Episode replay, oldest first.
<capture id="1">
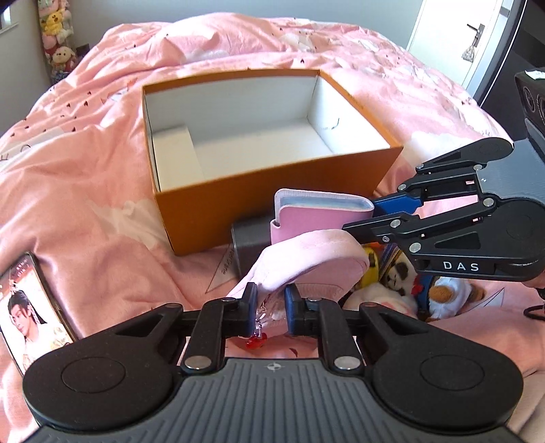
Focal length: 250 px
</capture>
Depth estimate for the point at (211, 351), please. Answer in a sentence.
The camera sees the point at (211, 351) at a depth of 65 mm.
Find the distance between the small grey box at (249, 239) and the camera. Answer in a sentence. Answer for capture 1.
The camera sees the small grey box at (249, 239) at a depth of 231 mm.
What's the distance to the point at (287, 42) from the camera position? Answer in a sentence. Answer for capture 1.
Measured from the camera, the point at (287, 42) is 624 mm away.
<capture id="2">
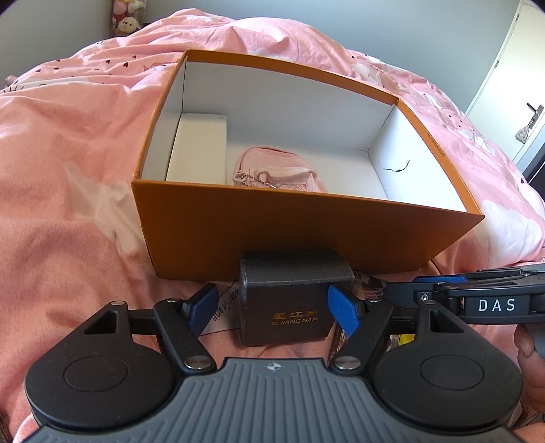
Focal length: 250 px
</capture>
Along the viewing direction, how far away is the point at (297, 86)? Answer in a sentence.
The range from the camera to the point at (297, 86) is 263 mm.
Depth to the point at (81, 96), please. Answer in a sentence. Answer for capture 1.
Measured from the camera, the point at (81, 96) is 375 mm away.
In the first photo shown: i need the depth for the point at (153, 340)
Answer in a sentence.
Relative to the camera, the point at (153, 340) sits at a depth of 66 mm.
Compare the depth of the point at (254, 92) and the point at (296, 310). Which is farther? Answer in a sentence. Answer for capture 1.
Comparing the point at (296, 310) and the point at (254, 92), the more distant object is the point at (254, 92).
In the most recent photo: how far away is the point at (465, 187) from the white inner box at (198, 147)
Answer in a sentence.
Taking depth into account, the white inner box at (198, 147) and the point at (465, 187) are 271 mm apart.
